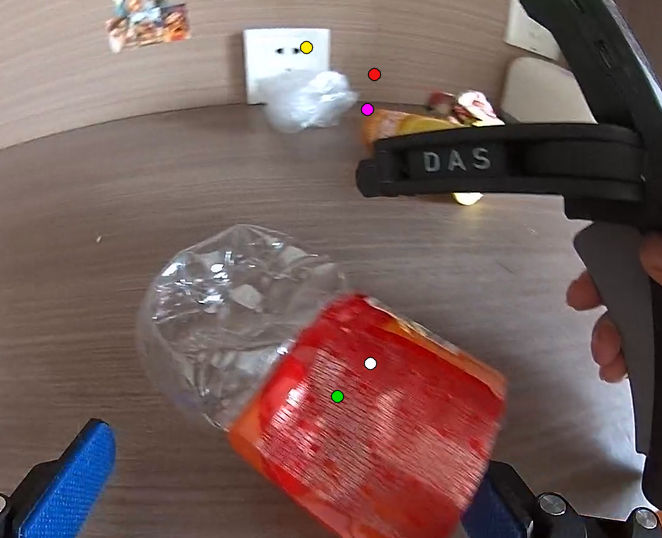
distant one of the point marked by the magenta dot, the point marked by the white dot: the point marked by the magenta dot
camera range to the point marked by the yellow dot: 0.355 m
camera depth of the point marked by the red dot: 0.396 m
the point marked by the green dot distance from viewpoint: 0.084 m
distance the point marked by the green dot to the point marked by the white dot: 0.011 m
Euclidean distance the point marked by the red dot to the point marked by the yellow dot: 0.083 m
